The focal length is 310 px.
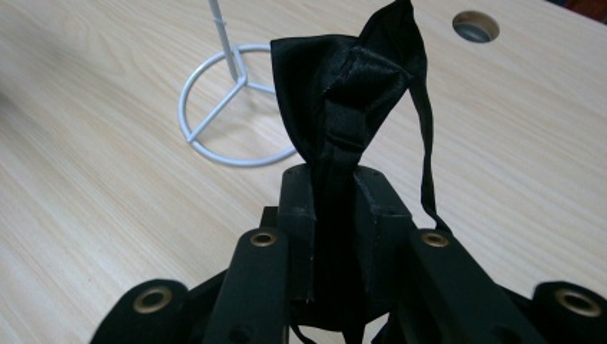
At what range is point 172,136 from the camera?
0.282 metres

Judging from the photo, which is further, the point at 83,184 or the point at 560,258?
the point at 83,184

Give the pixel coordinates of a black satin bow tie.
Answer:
(347, 86)

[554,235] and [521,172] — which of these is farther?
[521,172]

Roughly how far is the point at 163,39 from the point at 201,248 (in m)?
0.232

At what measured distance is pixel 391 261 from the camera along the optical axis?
0.251 feet

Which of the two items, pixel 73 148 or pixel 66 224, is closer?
pixel 66 224

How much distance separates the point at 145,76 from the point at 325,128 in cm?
28.8

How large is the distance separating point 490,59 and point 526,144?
9.8 cm

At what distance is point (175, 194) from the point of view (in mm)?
259

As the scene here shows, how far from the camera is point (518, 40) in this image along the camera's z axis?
1.064ft

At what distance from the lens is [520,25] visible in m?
0.333

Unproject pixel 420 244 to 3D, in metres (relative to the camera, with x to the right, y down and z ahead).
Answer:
(0.027, 0.017, 0.071)

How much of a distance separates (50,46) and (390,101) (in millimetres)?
397

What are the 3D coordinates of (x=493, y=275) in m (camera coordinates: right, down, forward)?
(0.142, 0.078, 0.231)

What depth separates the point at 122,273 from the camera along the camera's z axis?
23.3cm

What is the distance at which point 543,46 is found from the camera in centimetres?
32.0

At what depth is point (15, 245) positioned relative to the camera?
0.798ft
